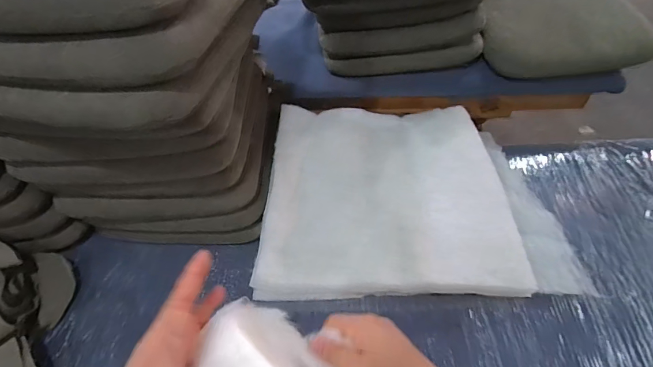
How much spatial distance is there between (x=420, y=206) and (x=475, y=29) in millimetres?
516

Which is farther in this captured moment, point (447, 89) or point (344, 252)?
point (447, 89)

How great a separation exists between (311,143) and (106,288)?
1.893 ft

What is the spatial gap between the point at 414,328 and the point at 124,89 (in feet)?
2.262

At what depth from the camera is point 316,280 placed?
793 millimetres

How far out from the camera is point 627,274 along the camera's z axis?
0.813 metres

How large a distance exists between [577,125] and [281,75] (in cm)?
153.7

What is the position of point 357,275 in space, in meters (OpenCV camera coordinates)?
(0.064, 0.190, 0.783)

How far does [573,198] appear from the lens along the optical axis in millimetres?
949

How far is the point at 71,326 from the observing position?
816 millimetres

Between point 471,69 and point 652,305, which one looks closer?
point 652,305

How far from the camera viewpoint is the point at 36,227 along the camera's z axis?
2.898 ft

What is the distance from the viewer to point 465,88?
107.9 cm

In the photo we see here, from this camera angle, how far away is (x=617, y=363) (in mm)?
711

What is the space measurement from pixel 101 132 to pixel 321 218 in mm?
448

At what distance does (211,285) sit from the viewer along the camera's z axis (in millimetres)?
876

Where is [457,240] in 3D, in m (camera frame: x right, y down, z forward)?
(0.275, 0.120, 0.793)

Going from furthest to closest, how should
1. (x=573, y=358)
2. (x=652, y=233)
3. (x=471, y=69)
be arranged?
(x=471, y=69)
(x=652, y=233)
(x=573, y=358)

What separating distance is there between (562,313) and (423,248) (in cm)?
30.6

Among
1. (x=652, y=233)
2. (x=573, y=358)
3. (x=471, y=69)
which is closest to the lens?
(x=573, y=358)

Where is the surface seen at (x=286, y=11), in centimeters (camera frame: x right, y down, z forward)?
(-14.2, -61.0, 134.1)

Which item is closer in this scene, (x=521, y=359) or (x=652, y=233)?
(x=521, y=359)

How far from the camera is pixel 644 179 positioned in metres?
0.956
